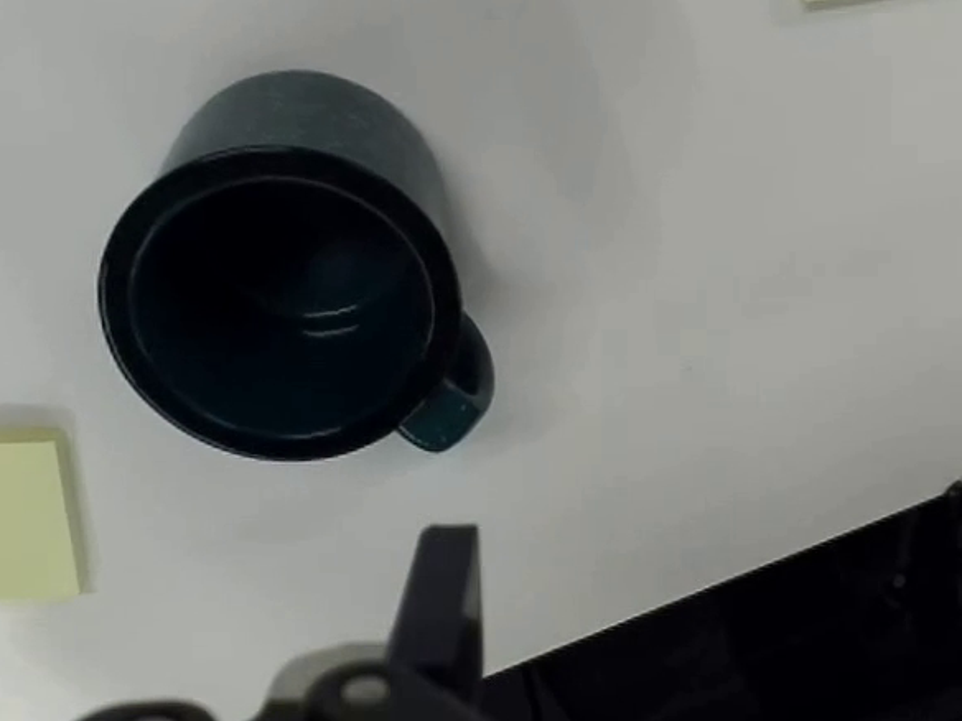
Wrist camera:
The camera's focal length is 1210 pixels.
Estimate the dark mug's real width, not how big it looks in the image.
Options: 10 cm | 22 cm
10 cm
